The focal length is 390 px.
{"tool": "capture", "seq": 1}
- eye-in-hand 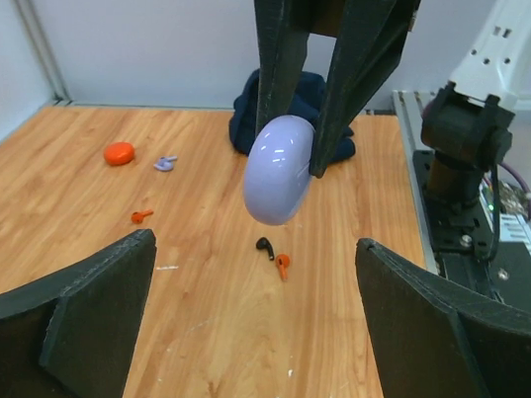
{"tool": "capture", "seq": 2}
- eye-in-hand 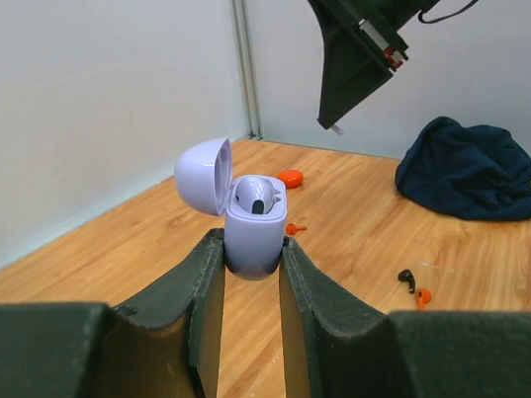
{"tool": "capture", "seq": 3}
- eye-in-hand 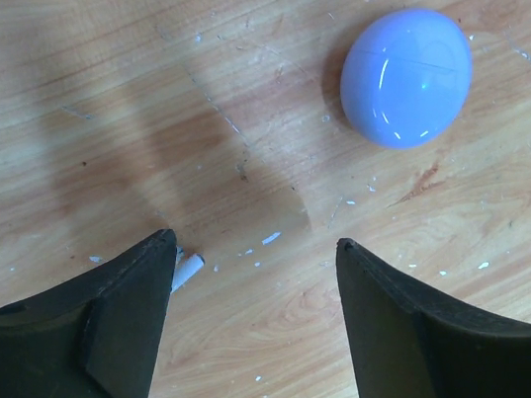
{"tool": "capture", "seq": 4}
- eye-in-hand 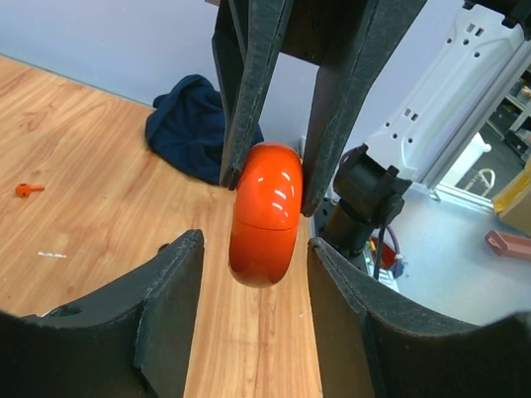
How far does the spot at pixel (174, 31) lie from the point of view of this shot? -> 70.3 centimeters
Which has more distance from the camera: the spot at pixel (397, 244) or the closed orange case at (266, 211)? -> The spot at pixel (397, 244)
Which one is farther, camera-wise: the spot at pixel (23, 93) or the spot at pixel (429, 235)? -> The spot at pixel (429, 235)
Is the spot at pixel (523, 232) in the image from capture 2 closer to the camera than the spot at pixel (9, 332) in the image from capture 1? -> Nope
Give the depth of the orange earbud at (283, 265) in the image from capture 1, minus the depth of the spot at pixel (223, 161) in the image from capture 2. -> 30.2 centimeters
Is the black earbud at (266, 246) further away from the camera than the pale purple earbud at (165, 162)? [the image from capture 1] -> Nope
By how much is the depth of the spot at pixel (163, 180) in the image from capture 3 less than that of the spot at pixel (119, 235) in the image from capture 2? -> 48.0 centimeters
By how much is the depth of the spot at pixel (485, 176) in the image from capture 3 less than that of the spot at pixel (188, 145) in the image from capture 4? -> 38.8 centimeters
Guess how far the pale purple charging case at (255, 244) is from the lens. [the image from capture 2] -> 12.1 centimeters
